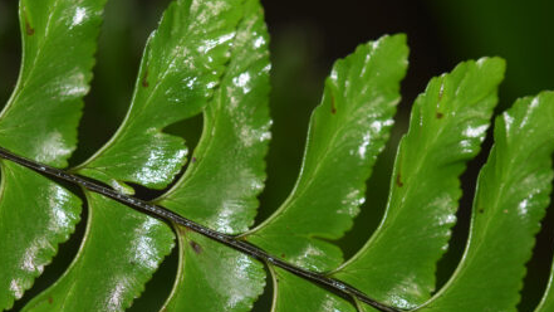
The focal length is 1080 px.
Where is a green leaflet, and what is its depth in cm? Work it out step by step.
Position in the image: (426, 186)
Edges: (381, 300), (479, 61)
Span in the image = sqrt((479 - 381)^2 + (300 - 61)^2) = 258 px
Physical span ≈ 2.4 cm
Distance = focal length * physical span / span in the image = 1080 * 2.4 / 258 = 10.0 cm
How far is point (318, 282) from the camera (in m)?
0.101
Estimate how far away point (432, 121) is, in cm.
10.0
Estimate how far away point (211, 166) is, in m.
0.101
